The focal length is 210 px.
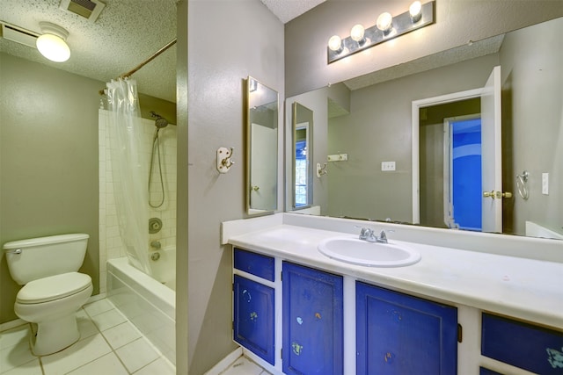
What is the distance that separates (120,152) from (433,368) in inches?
96.9

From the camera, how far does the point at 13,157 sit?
5.77ft

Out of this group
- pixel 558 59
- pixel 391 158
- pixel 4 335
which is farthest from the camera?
pixel 4 335

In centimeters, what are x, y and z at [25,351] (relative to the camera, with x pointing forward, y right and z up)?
(149, -181, -117)

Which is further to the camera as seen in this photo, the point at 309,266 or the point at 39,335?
the point at 39,335

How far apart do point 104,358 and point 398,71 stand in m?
2.72

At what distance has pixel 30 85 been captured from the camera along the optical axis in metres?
1.82

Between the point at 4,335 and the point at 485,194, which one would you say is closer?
the point at 485,194

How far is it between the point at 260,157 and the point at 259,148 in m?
0.07

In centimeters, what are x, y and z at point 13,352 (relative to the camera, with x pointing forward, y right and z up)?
(148, -188, -116)

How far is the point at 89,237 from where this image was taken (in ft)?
6.91

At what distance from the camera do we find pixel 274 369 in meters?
1.25

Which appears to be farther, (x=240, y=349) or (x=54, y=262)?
(x=54, y=262)

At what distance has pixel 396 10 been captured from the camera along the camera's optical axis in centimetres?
128

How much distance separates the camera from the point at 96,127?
2.17 meters

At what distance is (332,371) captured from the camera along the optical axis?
3.17ft

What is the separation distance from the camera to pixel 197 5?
1.17 metres

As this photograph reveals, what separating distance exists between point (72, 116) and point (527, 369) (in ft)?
10.8

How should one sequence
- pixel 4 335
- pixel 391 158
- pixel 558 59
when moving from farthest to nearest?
pixel 4 335 → pixel 391 158 → pixel 558 59

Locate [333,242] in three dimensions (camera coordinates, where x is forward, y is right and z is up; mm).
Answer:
(1285, 319, -338)

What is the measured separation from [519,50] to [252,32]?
1511 mm

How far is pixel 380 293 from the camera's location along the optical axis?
84 centimetres

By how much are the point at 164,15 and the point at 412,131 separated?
1788 millimetres
